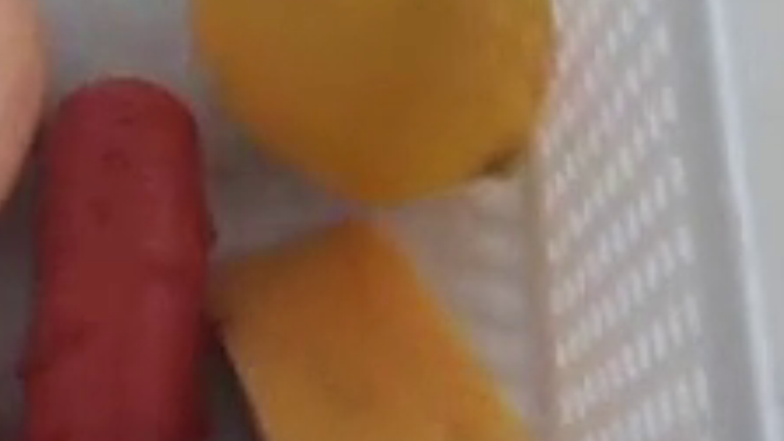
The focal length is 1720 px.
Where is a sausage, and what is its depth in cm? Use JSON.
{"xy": [124, 232], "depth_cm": 26.9}
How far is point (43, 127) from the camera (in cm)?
30.2
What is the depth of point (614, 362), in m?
0.260
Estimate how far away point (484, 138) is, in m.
0.268
